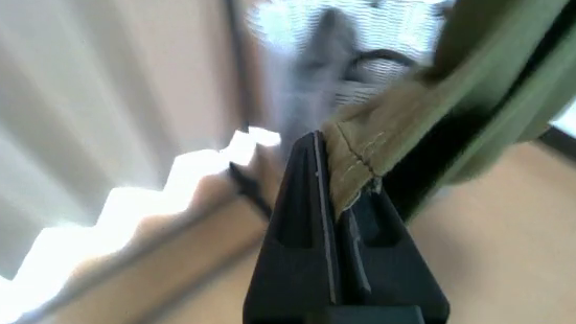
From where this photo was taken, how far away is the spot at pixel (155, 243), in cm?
82.3 centimetres

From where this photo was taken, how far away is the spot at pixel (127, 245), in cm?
82.0 centimetres

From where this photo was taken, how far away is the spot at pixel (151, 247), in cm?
81.7 centimetres

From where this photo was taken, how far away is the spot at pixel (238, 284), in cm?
76.3 centimetres

